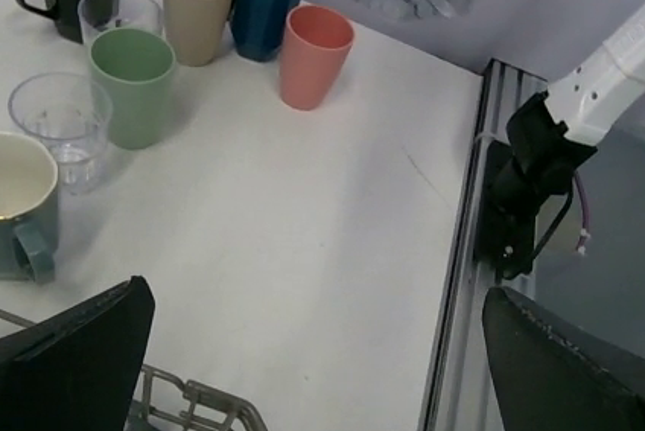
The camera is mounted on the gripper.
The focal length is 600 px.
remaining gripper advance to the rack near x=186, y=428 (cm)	7.2
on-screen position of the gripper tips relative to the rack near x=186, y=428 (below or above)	above
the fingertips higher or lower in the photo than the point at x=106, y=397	higher
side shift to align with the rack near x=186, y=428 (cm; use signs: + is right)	-10.1
